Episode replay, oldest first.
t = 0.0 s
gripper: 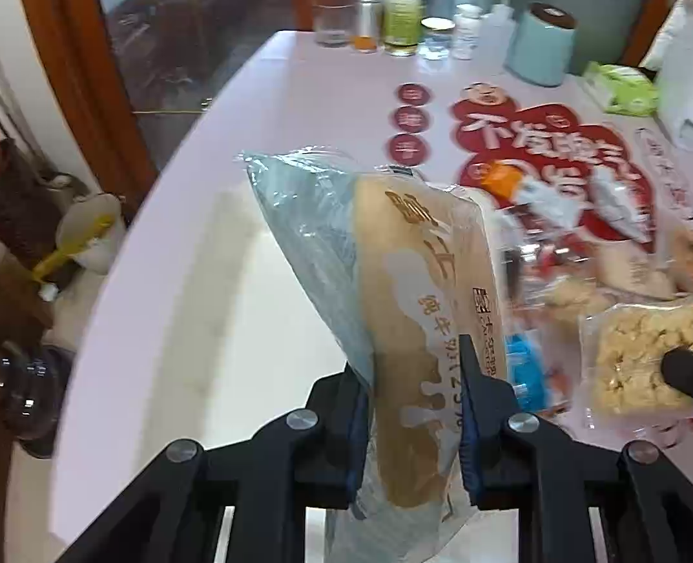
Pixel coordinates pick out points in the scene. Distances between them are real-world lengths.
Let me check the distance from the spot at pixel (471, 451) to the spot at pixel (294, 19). 873 mm or so.
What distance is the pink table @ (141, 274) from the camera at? I'd estimate 395 mm.
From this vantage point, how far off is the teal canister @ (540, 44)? Depth: 520 mm.
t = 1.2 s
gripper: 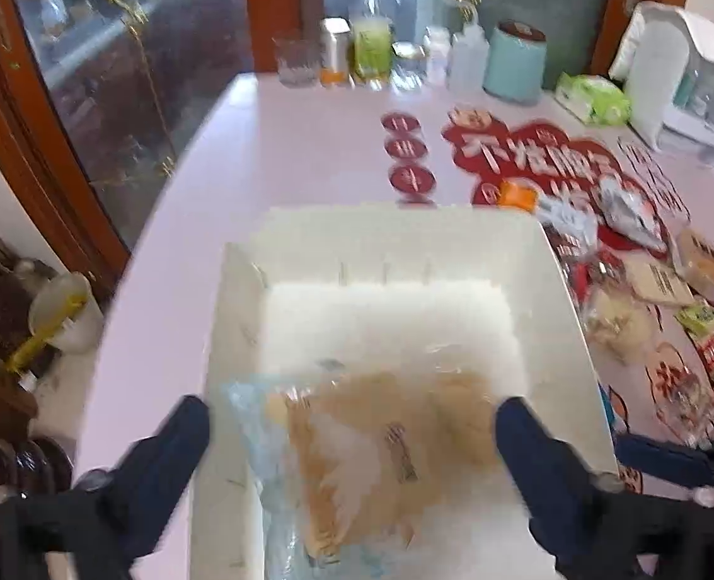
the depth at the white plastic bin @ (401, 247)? Looks like 321 mm.
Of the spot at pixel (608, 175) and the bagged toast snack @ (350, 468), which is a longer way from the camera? Looks like the spot at pixel (608, 175).
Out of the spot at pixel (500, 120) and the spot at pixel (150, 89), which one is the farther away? The spot at pixel (150, 89) is the more distant one.
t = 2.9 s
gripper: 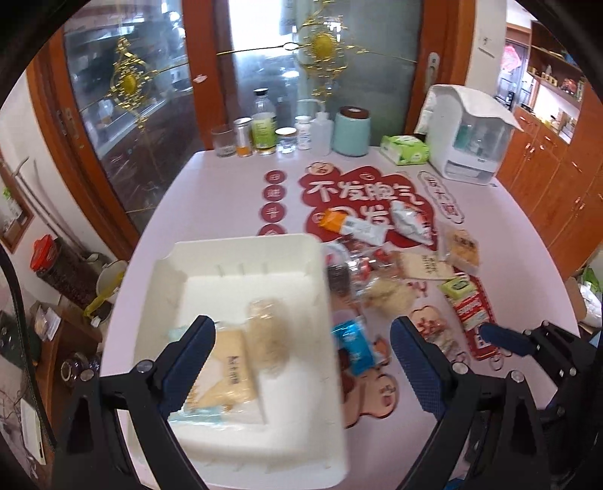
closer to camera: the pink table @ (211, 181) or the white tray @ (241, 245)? The white tray is nearer.
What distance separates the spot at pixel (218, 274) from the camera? Somewhere near 374 mm.
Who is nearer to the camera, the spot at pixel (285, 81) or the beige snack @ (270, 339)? The beige snack @ (270, 339) is in front.
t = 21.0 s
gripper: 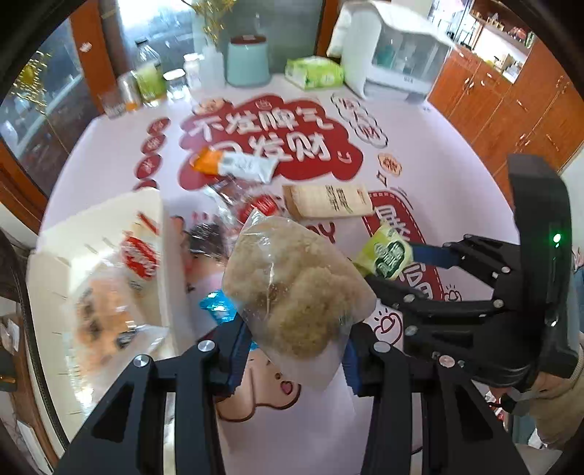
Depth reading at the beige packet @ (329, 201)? About 305 mm from the camera.
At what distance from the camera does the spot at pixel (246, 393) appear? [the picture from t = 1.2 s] 252 mm, roughly.
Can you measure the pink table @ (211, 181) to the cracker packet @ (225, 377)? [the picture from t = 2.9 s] Around 488 mm.
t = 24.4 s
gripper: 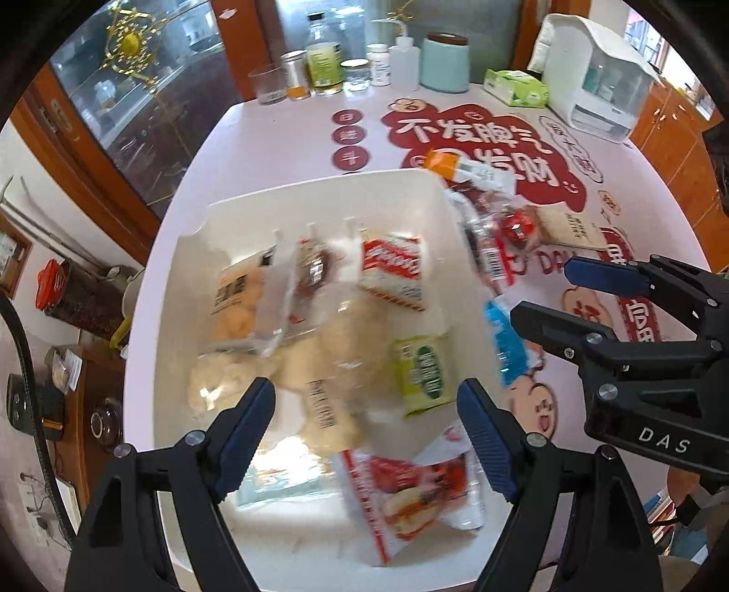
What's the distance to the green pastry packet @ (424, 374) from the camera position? 221 mm, roughly.
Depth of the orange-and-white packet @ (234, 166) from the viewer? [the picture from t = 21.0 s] It's about 311 mm away.
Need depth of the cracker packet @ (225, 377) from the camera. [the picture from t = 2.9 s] The depth is 258 mm.
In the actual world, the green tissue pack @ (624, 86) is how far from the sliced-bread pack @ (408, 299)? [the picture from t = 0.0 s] Estimated: 716 mm.
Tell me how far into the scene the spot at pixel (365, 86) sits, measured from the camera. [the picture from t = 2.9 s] That's 560 mm.
